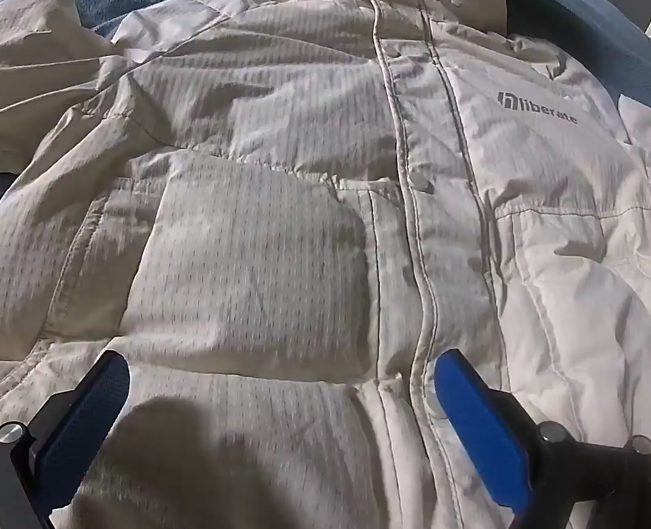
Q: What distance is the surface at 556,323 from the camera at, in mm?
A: 195 mm.
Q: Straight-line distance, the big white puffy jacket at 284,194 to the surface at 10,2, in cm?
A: 33.4 cm.
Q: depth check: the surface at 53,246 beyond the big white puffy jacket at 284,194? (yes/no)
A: No.
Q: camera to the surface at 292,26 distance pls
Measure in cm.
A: 27.5 cm.
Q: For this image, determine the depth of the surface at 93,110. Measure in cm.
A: 19.2 cm.
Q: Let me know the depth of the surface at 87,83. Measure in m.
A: 0.199 m.
